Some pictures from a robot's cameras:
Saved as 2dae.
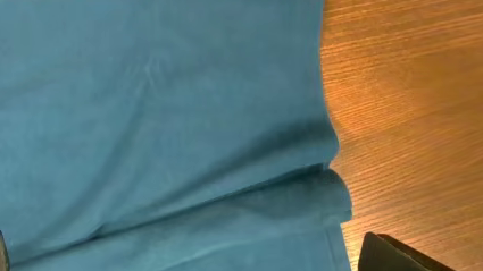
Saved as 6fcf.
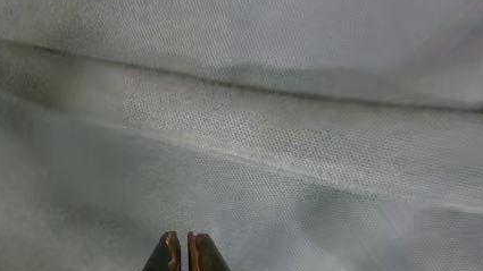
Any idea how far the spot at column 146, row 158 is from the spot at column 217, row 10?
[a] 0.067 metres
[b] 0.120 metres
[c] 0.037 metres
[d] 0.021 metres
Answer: a
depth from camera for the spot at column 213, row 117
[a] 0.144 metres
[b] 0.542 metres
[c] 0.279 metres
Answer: a
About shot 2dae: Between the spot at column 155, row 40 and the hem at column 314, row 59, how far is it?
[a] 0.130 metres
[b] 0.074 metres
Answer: a
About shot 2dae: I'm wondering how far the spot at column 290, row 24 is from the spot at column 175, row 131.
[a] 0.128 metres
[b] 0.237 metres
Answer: a
